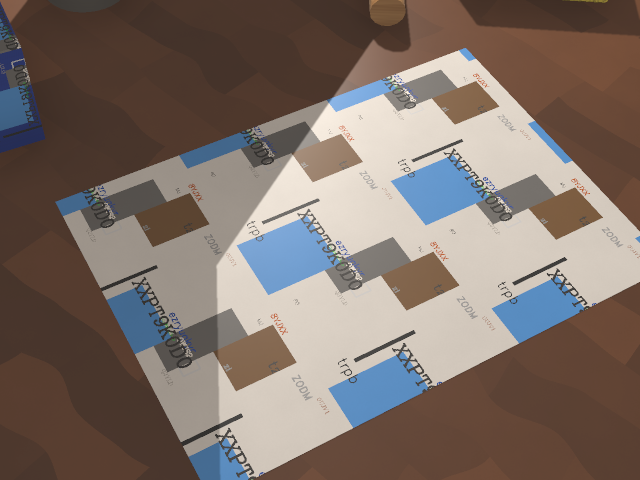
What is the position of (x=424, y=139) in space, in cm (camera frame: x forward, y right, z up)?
(61.6, 6.7, 6.4)

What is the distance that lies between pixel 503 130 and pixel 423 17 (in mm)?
118

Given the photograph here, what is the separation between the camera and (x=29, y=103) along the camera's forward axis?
1.884 ft

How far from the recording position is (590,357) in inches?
20.63

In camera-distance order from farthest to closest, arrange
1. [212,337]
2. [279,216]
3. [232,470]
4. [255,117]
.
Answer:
[255,117]
[279,216]
[212,337]
[232,470]

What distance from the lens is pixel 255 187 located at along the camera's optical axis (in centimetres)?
58.6

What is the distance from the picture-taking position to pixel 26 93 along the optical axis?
1.863 ft

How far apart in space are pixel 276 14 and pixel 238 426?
0.319 m

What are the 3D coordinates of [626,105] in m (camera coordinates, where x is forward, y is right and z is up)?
(0.643, 0.204, 0.089)

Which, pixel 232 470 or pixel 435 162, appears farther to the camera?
pixel 435 162

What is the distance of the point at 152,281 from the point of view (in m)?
0.541

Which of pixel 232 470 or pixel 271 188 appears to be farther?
pixel 271 188

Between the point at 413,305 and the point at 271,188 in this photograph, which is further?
the point at 271,188

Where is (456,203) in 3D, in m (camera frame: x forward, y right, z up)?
(0.585, 0.083, 0.022)

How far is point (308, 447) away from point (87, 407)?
0.114m

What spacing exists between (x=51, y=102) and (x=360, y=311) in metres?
0.249

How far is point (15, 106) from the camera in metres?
0.571

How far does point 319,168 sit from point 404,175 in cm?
5.3

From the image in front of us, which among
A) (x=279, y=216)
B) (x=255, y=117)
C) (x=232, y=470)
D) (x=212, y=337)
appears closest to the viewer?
(x=232, y=470)

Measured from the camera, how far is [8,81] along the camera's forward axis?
0.555m

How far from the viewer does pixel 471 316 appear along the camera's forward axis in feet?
1.760

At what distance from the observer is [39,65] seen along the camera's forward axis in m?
0.642

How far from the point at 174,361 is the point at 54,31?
0.277 m
